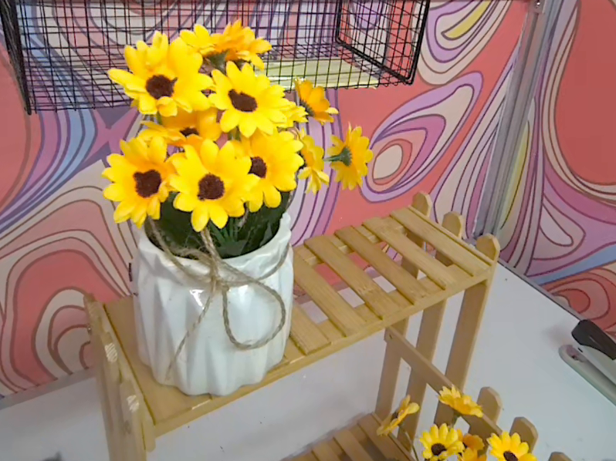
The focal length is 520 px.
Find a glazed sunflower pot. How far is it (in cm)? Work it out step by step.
Pixel: (166, 303)
Opposite edges: (136, 314), (291, 302)
Size in the image = √((291 − 136)² + (314 − 302)²) = 155 px
True size ≈ 8.1 cm
Depth = focal length × true size ÷ size in the image = 520 × 8.1 ÷ 155 = 27.2 cm
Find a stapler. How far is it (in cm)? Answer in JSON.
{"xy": [604, 364], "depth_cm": 69.7}
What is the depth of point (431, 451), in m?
0.413
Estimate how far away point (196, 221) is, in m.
0.208
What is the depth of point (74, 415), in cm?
59.9
